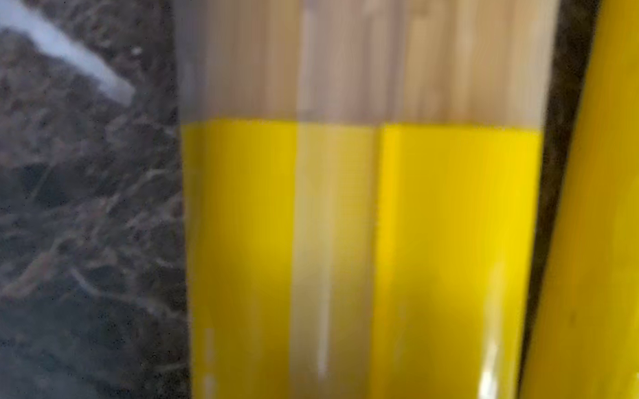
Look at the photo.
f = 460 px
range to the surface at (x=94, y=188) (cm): 8.9
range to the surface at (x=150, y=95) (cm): 8.8
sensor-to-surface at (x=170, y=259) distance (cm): 9.3
